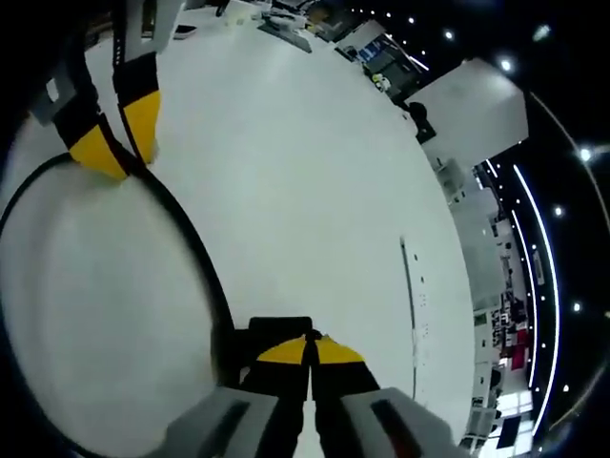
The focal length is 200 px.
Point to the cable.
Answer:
(193, 239)

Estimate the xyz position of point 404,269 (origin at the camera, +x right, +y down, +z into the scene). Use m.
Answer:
(0.125, 0.035, 0.238)

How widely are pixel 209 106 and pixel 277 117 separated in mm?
77

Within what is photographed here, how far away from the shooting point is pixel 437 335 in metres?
0.26

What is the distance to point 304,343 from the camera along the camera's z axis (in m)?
0.10

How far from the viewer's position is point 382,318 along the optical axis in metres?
0.18

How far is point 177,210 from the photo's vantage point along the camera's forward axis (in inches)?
3.72

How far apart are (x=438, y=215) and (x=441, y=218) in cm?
2.5

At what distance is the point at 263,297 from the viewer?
11.7 centimetres

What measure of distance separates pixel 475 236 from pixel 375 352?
7.199 feet

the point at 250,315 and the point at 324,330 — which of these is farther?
the point at 324,330

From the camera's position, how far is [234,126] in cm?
14.6

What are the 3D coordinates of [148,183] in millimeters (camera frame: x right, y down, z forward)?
(-97, -36, 89)

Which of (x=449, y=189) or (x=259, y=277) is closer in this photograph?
(x=259, y=277)

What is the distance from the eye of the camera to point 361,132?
0.32 meters

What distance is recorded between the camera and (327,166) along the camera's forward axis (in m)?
0.21

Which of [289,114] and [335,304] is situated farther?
[289,114]

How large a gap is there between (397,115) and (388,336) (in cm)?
103.7
